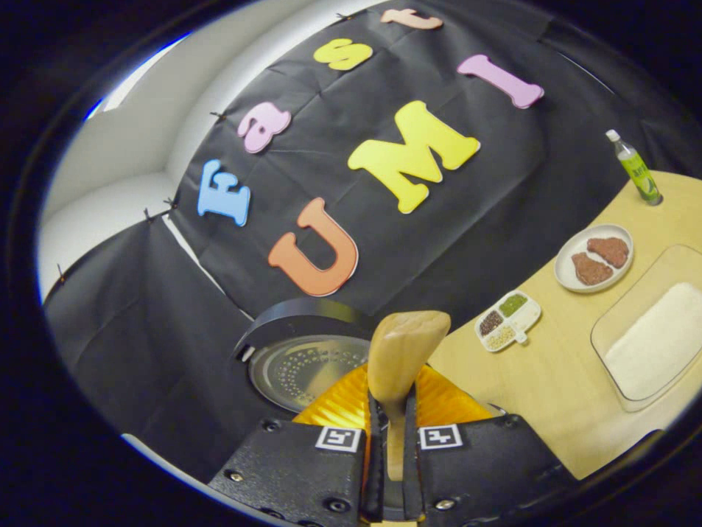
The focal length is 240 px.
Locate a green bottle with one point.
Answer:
(635, 169)

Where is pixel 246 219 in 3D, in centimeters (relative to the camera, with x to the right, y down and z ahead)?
(-41.3, -19.4, 85.4)

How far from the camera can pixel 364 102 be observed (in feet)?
2.11

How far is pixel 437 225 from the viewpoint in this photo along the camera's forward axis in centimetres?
67.5

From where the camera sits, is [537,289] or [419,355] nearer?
[419,355]

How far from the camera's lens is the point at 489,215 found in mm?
620

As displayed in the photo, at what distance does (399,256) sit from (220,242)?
2.433 ft

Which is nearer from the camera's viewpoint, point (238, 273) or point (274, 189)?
point (274, 189)

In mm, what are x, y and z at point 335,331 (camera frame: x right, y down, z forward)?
(-12, 57, 171)

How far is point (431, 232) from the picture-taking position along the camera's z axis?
2.244 feet

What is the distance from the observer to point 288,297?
2.780 feet

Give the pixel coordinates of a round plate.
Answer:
(592, 259)

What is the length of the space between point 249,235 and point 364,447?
91.8cm

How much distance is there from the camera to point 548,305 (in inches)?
15.33

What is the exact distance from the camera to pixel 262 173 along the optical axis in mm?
799

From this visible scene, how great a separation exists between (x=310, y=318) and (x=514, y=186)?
735 mm

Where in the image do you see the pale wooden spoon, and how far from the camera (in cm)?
(401, 351), 9.1 cm

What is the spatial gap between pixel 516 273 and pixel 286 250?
0.78 metres

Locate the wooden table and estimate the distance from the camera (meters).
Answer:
(555, 366), 0.256 meters

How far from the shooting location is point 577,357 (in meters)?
0.23

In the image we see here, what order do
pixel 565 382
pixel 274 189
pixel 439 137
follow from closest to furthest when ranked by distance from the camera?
1. pixel 565 382
2. pixel 439 137
3. pixel 274 189
